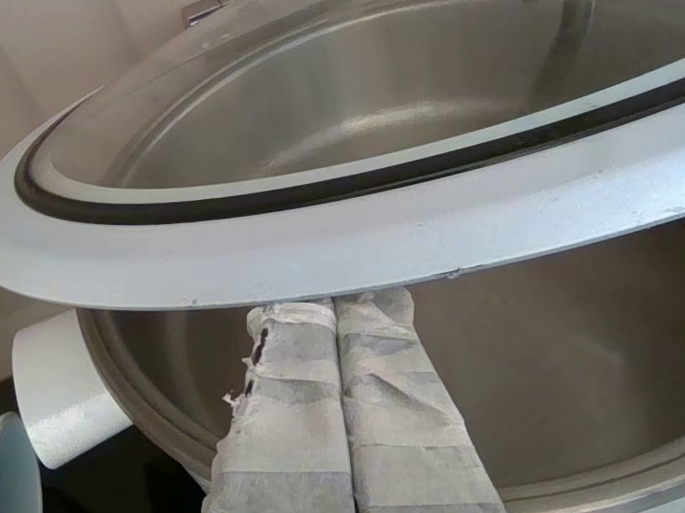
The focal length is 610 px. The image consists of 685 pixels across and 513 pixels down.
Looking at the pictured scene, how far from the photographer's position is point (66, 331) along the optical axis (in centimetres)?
25.5

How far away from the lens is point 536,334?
312 mm

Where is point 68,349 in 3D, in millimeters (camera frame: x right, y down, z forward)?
(-118, 40, 248)

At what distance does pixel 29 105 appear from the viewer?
0.384 meters

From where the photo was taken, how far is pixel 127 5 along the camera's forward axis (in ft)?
1.271

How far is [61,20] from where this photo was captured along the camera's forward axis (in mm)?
370

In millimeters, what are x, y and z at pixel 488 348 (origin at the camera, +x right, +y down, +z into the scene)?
(71, 46, 307)

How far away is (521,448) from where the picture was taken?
26.6 cm

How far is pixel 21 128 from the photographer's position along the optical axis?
15.30 inches

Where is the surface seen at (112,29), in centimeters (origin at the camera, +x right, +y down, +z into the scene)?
(-15.0, -14.8, 38.9)

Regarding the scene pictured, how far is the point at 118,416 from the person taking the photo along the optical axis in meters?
0.240

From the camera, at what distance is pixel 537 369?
0.982 ft
